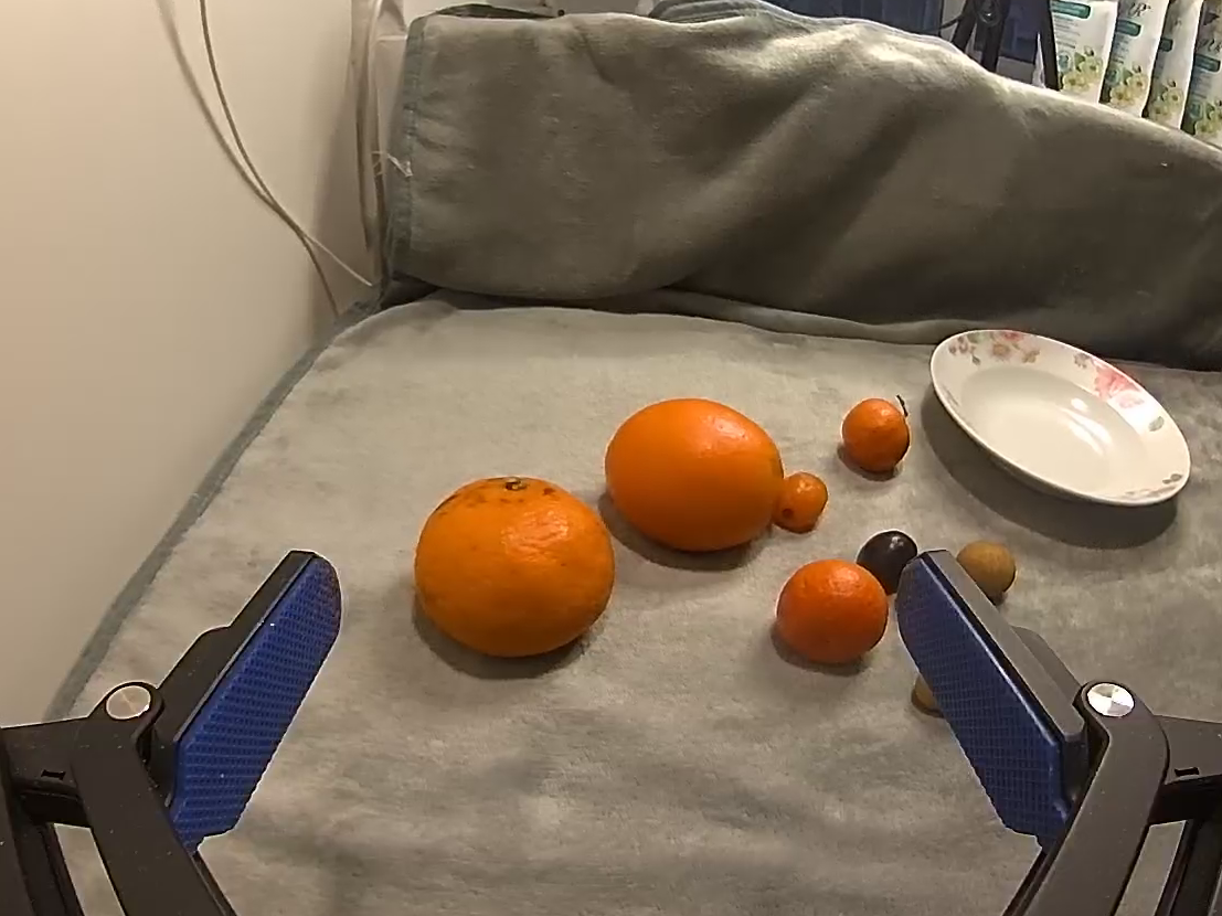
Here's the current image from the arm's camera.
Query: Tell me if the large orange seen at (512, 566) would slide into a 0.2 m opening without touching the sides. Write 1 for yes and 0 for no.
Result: 1
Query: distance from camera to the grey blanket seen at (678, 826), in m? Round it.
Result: Roughly 0.17 m.
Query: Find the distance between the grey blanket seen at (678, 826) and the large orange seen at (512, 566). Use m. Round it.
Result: Roughly 0.10 m.
